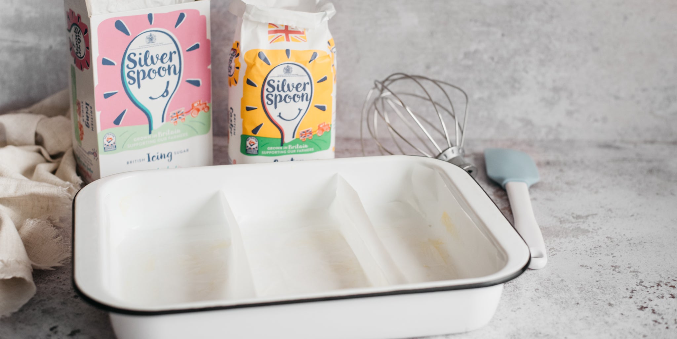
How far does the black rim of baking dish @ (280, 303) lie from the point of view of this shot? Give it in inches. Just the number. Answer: 23.3
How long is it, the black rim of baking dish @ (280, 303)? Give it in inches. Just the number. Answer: 12.1
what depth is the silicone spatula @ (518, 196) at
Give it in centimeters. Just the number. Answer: 85.1
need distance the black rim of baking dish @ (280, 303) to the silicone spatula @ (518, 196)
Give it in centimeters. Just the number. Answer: 34.8
